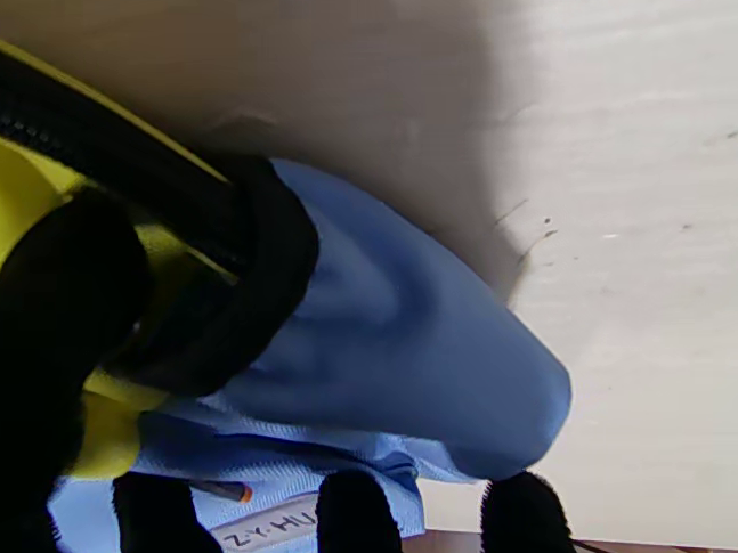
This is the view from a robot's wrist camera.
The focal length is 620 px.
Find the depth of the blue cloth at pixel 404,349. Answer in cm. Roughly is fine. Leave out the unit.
11

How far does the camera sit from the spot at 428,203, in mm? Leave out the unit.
128

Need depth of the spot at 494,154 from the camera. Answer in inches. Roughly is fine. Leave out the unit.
5

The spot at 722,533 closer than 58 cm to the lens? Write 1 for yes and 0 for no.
1

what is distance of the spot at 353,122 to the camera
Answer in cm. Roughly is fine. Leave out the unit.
11

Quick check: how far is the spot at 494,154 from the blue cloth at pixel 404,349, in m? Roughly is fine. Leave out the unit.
0.04

